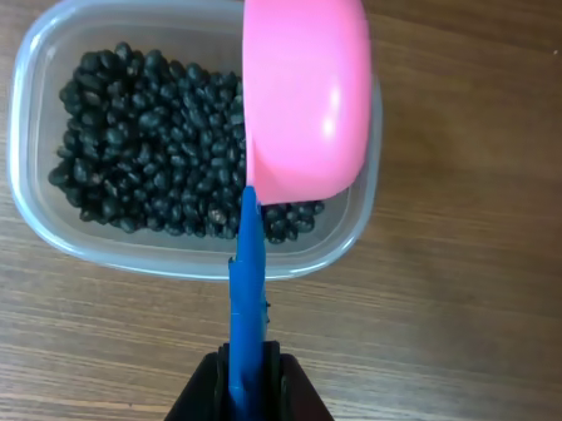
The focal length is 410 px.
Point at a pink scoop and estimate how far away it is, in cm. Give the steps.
Pixel: (307, 41)
Edge pixels: (245, 102), (369, 102)
Size in the image = 369 - 245 = 124 px
Real size: about 3.3 cm
Depth = focal length * real size / size in the image = 410 * 3.3 / 124 = 10.9 cm
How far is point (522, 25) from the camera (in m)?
0.26
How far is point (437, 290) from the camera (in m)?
0.27
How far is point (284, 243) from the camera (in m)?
0.21
